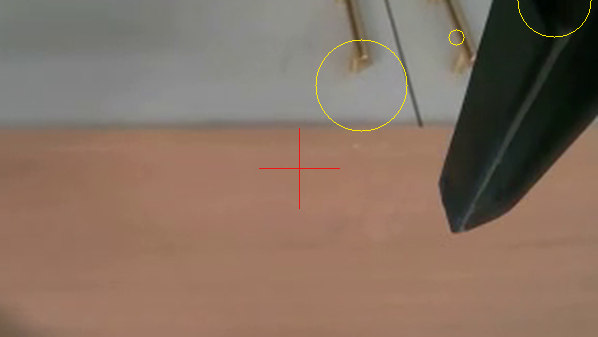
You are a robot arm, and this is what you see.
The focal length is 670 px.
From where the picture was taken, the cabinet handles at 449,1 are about 536 mm away.
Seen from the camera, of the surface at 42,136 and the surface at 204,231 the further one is the surface at 204,231.
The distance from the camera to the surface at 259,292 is 553 mm.
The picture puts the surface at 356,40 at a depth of 491 mm.
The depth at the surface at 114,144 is 415 mm.
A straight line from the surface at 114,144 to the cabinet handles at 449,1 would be 286 mm long.
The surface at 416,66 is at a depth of 499 mm.
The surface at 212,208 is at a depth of 465 mm.
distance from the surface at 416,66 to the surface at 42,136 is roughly 267 mm
